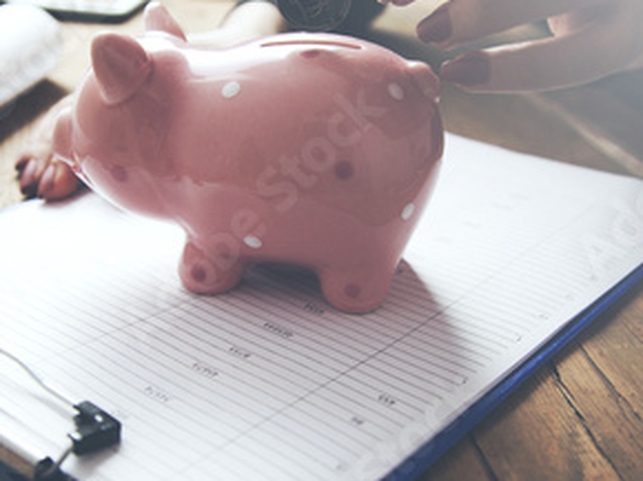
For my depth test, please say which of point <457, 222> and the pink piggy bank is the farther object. It's point <457, 222>.
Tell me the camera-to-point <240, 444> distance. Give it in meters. 0.266 meters or so.
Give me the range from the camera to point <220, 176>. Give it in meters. Point <220, 176> sits about 0.301 meters away.
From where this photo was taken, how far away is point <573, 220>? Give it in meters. Around 0.386 meters.
